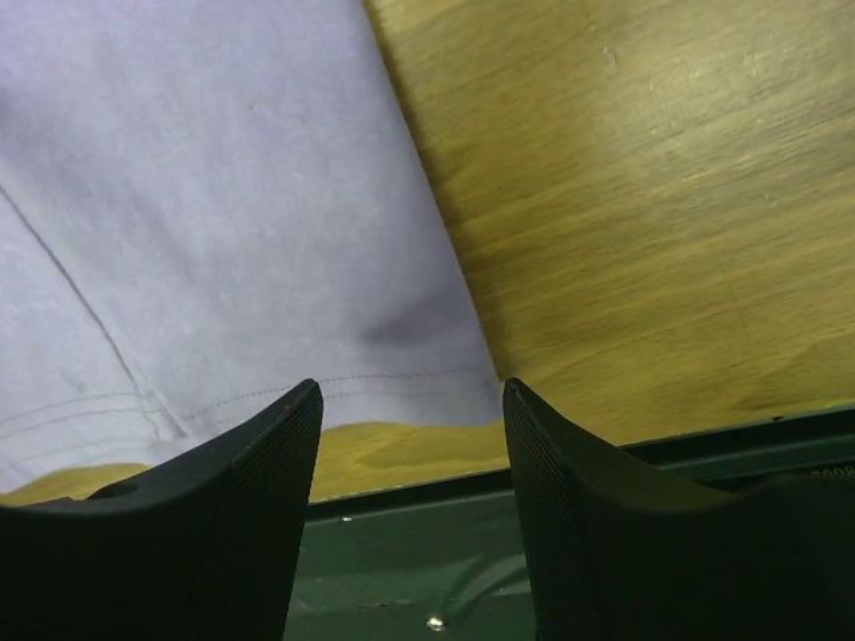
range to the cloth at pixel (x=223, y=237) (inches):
6
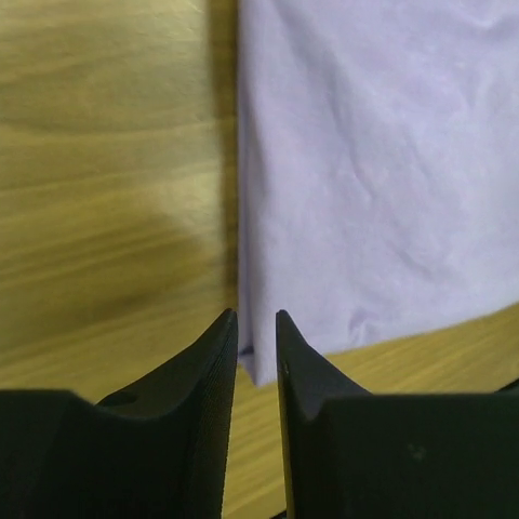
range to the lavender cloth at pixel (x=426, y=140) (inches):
7
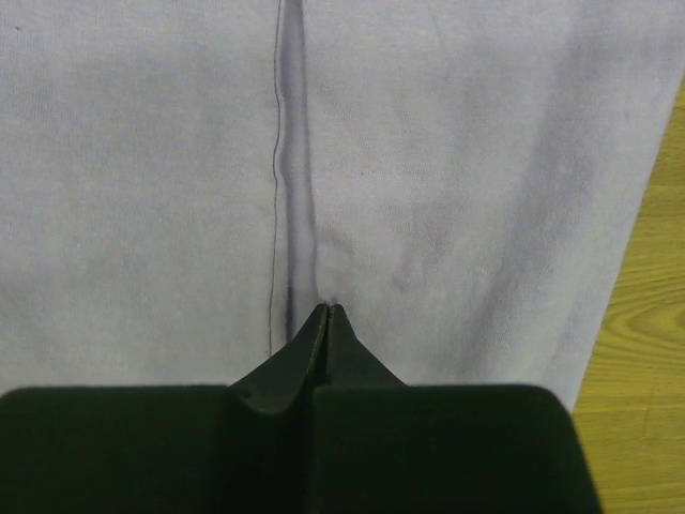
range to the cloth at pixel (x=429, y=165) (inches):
5
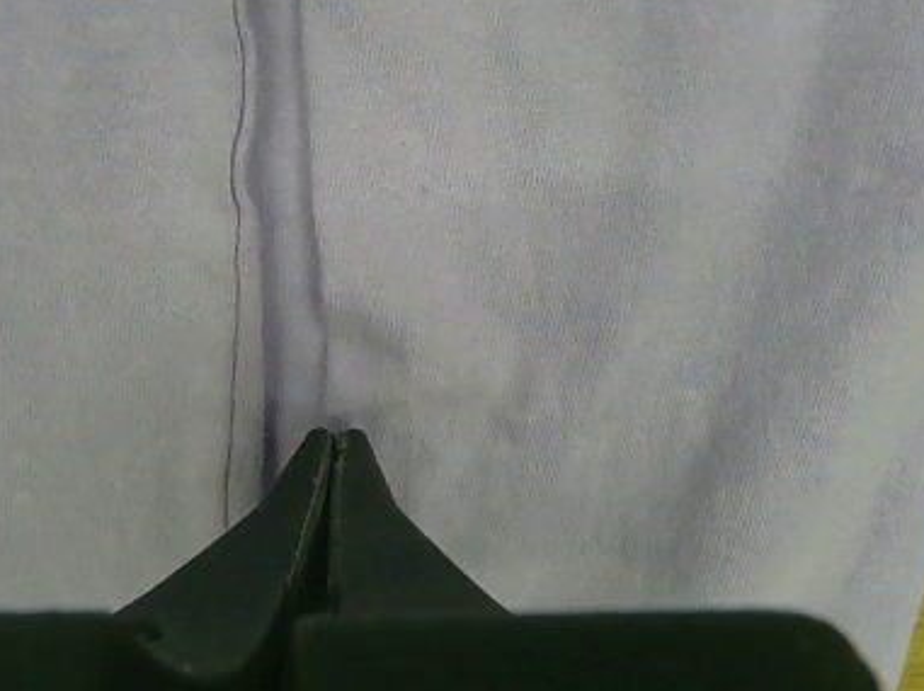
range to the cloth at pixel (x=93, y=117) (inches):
5
